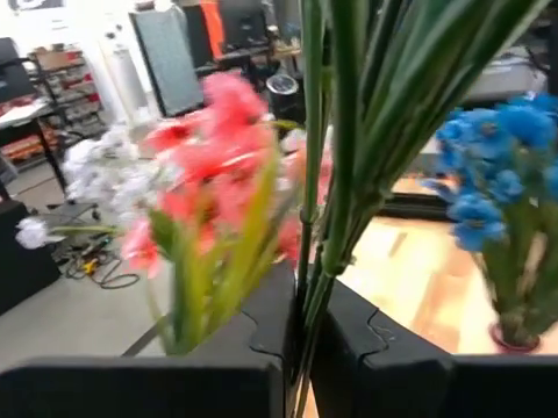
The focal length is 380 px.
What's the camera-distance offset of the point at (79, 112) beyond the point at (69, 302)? 2.64m
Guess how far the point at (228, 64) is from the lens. 3.85m
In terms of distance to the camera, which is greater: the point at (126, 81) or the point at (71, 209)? the point at (126, 81)
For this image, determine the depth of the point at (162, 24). 5.15m
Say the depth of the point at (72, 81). 4.72m
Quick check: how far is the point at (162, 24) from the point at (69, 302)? 4.32m
